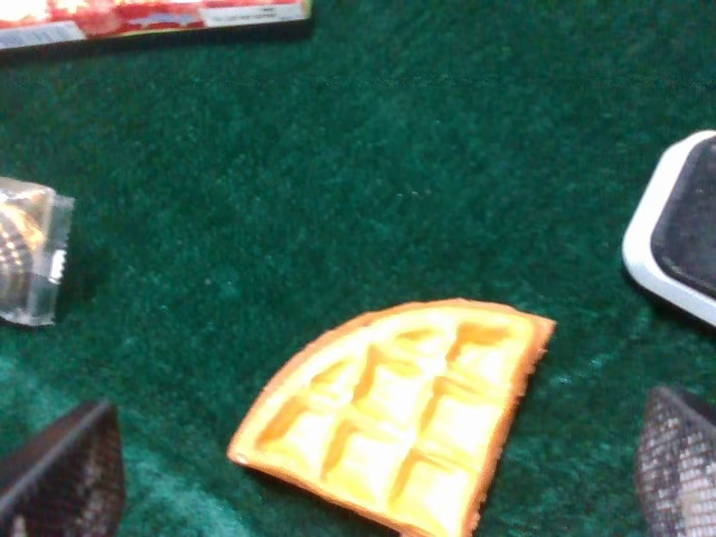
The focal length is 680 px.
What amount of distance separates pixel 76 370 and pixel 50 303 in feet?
0.09

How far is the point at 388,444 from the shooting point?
0.715ft

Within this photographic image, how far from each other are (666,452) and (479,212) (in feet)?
0.49

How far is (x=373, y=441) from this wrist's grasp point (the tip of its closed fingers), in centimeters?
10.2

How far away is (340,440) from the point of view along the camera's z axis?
21.8 centimetres

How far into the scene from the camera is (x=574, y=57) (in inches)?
10.62

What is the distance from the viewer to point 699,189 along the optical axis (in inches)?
9.08

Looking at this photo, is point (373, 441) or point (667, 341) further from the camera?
point (667, 341)

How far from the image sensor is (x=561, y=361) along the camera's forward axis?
25.1 cm

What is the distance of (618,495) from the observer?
9.56 inches

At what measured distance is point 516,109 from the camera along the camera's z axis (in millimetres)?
266

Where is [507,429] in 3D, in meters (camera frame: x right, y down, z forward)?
(0.053, 0.058, 0.247)

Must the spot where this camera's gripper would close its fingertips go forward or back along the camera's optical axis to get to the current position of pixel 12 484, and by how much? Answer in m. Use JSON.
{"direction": "back", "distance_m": 0.029}

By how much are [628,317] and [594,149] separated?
0.214 feet

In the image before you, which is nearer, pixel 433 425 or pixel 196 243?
pixel 433 425

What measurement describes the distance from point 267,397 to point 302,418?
0.044 feet

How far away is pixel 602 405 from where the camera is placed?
0.25 m

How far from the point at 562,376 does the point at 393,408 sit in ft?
0.23

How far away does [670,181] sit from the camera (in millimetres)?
239

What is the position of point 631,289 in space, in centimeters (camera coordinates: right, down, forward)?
(10.1, 0.7, 25.5)

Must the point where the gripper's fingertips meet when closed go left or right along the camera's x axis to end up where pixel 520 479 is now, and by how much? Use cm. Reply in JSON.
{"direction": "right", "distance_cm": 5.5}

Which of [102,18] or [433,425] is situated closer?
[433,425]

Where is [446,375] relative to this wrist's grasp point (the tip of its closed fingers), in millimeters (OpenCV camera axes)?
(26, 4, 101)

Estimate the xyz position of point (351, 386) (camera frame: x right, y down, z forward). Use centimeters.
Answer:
(-0.3, 3.8, 21.9)
